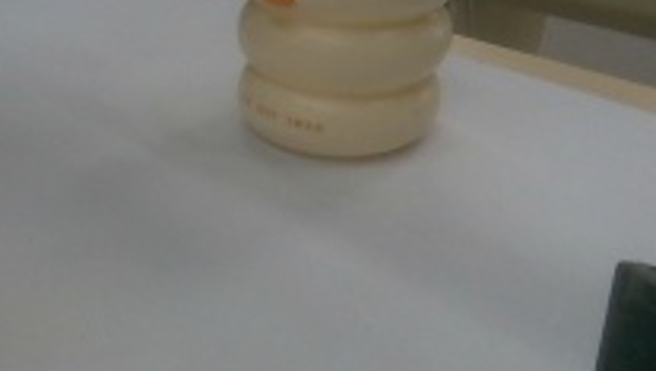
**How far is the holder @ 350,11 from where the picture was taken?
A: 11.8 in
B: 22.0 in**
A

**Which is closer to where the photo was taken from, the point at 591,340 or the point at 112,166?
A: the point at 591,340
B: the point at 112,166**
A

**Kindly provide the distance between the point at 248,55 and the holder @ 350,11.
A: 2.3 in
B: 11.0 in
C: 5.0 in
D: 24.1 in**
A

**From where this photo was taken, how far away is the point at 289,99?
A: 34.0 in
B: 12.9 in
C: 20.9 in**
B

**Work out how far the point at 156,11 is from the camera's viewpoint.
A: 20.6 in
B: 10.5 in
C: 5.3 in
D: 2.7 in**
A

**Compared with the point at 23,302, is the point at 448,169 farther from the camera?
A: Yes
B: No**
A

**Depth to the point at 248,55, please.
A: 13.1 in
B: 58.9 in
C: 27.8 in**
A

